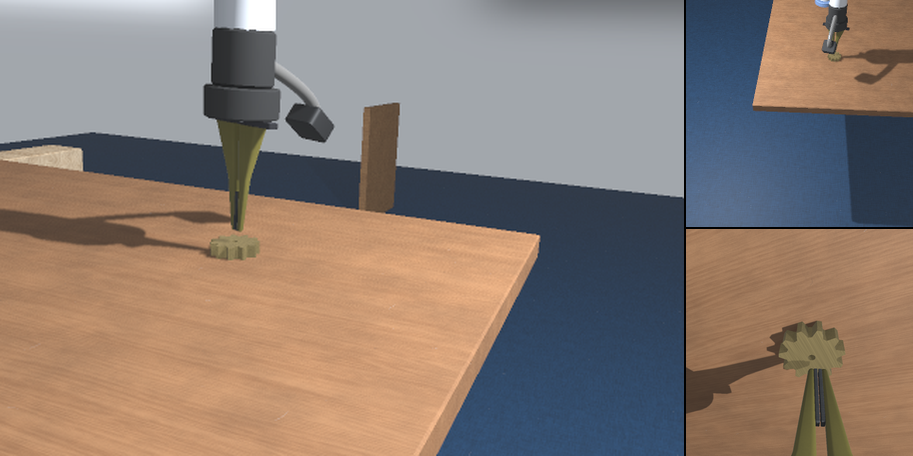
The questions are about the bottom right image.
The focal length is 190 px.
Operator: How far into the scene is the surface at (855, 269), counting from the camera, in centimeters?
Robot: About 11.2 centimeters.
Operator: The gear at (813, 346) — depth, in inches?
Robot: About 5.3 inches.
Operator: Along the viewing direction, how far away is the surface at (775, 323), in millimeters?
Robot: About 140 millimeters.
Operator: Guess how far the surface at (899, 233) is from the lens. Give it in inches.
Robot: About 3.9 inches.
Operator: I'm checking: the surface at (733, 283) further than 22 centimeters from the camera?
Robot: Nope.
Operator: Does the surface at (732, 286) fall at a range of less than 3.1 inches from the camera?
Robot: Nope.
